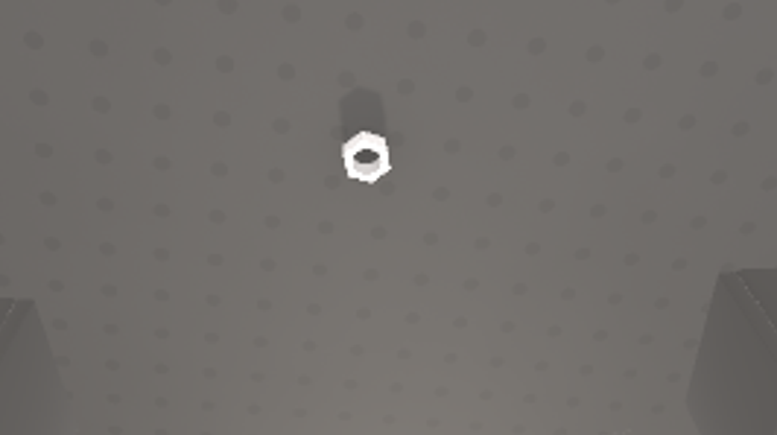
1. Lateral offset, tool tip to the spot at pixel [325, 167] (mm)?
Left 10 millimeters
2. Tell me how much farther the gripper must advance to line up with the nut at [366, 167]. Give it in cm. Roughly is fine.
About 9 centimeters
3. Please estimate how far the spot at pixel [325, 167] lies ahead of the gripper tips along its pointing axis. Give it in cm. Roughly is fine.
About 9 centimeters
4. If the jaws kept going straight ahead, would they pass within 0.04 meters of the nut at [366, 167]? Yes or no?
Yes
